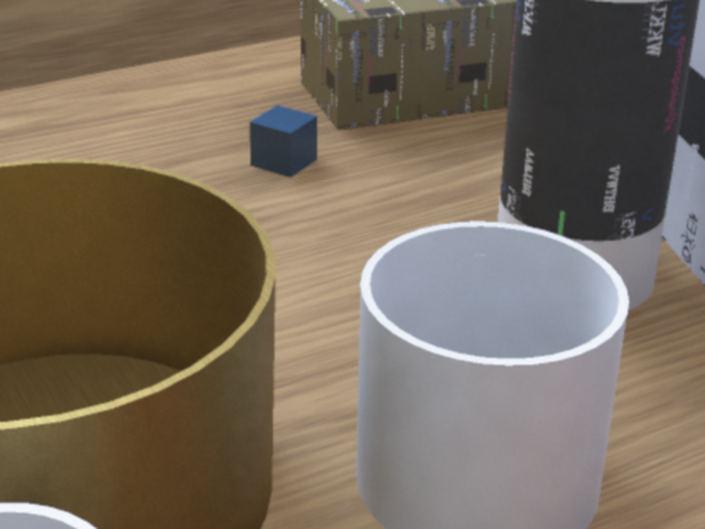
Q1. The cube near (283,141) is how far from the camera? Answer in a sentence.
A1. The camera depth at the cube near (283,141) is 0.676 m.

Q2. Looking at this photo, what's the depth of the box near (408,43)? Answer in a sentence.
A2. Measured from the camera, the box near (408,43) is 0.723 m away.

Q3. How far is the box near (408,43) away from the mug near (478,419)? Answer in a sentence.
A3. The estimated distance from the mug near (478,419) to the box near (408,43) is 0.366 m.

